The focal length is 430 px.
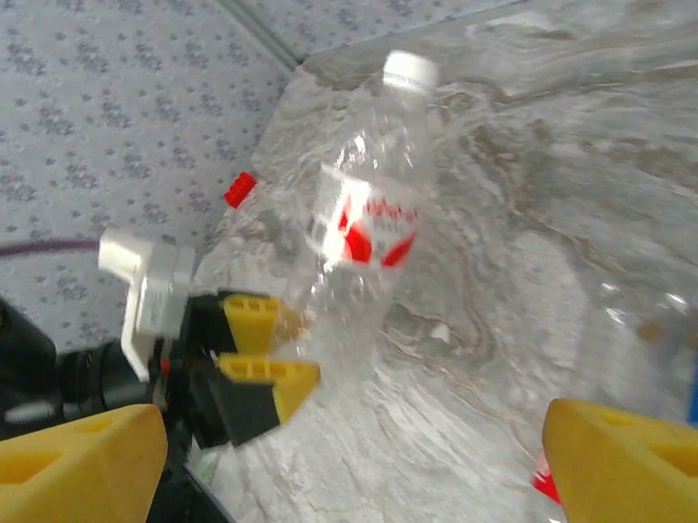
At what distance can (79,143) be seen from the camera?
67.1 centimetres

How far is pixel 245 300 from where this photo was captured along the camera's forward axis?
308 mm

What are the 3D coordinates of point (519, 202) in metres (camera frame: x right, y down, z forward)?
(0.170, -0.060, 0.428)

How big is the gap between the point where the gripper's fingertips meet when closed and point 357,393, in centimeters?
38.4

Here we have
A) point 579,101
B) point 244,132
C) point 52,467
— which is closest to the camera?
point 52,467

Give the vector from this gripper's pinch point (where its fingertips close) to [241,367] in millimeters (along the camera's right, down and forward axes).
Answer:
(-66, 28, 161)

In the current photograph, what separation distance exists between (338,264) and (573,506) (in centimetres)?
18.0

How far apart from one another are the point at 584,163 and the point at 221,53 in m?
0.68

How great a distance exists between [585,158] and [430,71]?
24.3cm

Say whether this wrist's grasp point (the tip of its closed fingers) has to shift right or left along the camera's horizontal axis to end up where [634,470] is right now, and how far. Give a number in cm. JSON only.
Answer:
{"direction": "right", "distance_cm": 4.3}

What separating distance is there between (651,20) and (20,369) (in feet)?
1.92

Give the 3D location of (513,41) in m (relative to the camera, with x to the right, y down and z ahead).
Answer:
(0.199, -0.270, 0.516)

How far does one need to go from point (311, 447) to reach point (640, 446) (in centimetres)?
45.0

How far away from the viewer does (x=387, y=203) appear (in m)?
0.24

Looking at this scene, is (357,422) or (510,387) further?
(357,422)

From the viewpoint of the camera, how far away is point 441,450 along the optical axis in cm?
38.1

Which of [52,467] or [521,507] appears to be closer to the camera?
[52,467]

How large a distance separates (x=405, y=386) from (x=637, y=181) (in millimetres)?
282

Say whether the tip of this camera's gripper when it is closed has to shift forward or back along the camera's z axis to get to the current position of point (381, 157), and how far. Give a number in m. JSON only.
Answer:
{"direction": "forward", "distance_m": 0.142}

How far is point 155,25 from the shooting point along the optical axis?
715 mm

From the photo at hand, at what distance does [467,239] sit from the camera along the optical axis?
0.45 meters

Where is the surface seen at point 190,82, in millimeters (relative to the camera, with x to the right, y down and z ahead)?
(-292, -328, 771)

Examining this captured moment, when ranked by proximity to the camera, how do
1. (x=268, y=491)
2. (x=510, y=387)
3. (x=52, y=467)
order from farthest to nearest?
1. (x=268, y=491)
2. (x=510, y=387)
3. (x=52, y=467)

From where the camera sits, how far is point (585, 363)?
33.6cm

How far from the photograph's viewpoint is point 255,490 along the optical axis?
19.60 inches

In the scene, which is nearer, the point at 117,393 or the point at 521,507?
the point at 117,393

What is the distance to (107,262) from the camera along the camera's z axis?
9.54 inches
